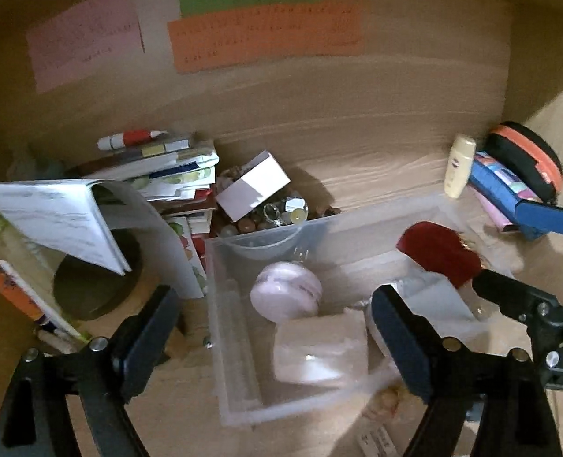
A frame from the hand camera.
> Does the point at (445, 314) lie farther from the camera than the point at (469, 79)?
No.
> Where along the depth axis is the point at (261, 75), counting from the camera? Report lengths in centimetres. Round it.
26
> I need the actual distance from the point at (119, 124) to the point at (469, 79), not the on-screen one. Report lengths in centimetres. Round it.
49
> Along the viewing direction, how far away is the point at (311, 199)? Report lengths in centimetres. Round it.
37
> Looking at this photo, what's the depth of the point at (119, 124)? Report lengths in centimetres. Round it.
25
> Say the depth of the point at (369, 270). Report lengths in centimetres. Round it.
30
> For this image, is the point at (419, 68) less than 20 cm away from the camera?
No.
